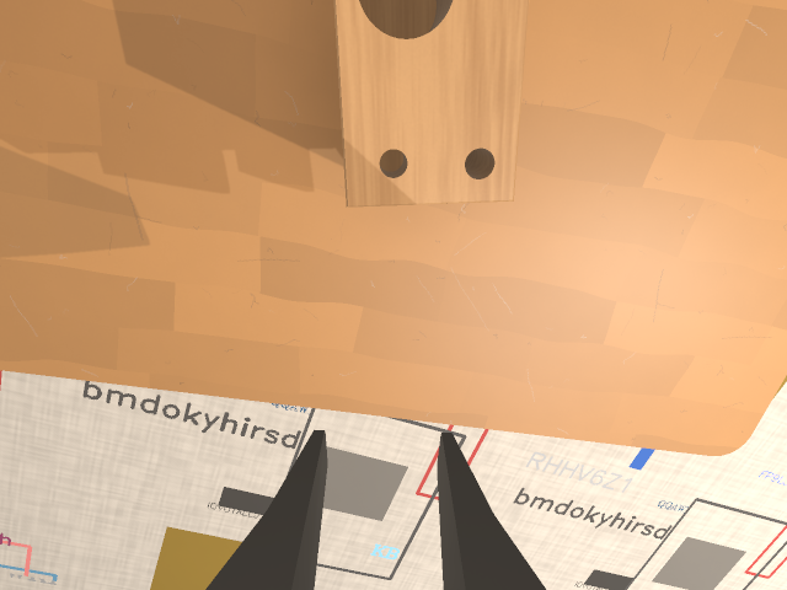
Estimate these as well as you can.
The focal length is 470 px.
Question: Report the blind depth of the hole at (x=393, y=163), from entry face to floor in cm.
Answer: 1.2 cm

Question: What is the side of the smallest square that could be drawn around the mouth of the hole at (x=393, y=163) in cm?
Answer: 0.7 cm

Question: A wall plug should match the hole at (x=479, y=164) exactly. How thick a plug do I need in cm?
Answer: 0.8 cm

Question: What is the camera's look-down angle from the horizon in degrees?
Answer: 67 deg

